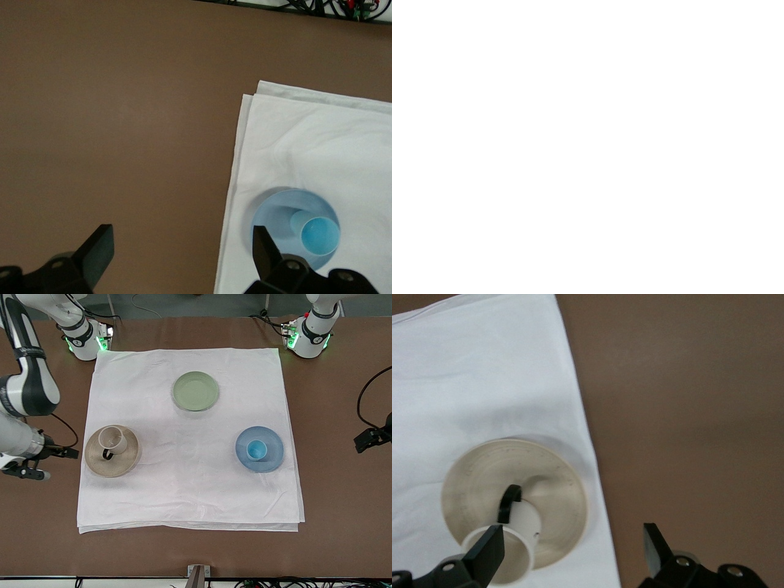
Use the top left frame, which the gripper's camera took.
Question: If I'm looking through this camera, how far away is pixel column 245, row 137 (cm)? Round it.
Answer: 53 centimetres

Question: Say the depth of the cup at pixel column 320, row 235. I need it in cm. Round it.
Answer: 49 centimetres

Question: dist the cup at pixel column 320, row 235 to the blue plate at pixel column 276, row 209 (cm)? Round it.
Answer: 10 centimetres

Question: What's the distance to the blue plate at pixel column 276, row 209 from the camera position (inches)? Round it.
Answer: 21 inches

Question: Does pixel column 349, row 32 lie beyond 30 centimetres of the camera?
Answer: yes

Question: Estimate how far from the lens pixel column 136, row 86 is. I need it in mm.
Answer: 541 millimetres

